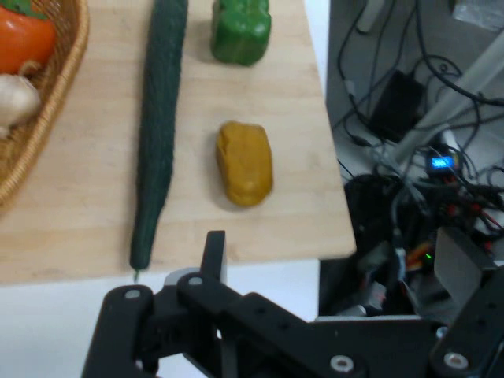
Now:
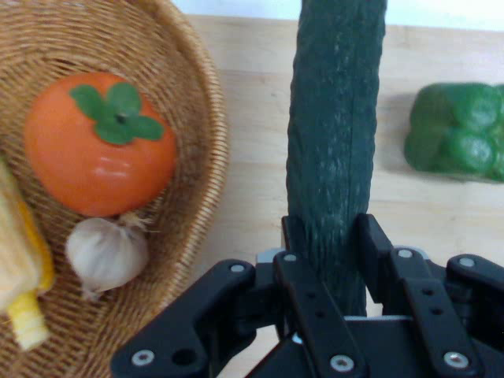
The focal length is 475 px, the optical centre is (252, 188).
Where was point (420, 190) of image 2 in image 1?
[223, 73]
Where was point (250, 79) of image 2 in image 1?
[106, 11]
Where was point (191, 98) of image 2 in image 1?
[64, 12]
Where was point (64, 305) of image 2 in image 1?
out of view
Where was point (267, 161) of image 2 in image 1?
[121, 58]
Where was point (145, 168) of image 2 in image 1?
[34, 32]
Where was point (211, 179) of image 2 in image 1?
[78, 33]
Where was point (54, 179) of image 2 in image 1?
out of view
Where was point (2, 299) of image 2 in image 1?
out of view
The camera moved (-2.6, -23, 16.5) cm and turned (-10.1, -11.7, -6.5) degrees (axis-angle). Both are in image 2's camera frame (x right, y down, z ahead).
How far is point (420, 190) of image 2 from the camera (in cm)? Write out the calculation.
Same point in image 1: (223, 73)
Lens distortion: small
With the camera's turn undone = (223, 73) rotated by (10.1, 11.7, 6.5) degrees = (341, -20)
Parallax in y = -20 - 190 = -210 px
Pixels from centre = -20 - 188 = -208 px
Depth = (focal length * move down - pixels from centre * move ahead) / parallax = (475 * (-23) - (-208) * 16.5) / (-210) = (-10925 - (-3432)) / (-210) = -7493 / (-210) = 35.7 cm
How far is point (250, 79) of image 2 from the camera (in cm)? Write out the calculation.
Same point in image 1: (106, 11)
Lens distortion: small
With the camera's turn undone = (106, 11) rotated by (10.1, 11.7, 6.5) degrees = (226, -94)
Parallax in y = -94 - 79 = -173 px
Pixels from centre = -94 - 188 = -282 px
Depth = (focal length * move down - pixels from centre * move ahead) / parallax = (475 * (-23) - (-282) * 16.5) / (-173) = (-10925 - (-4653)) / (-173) = -6272 / (-173) = 36.3 cm
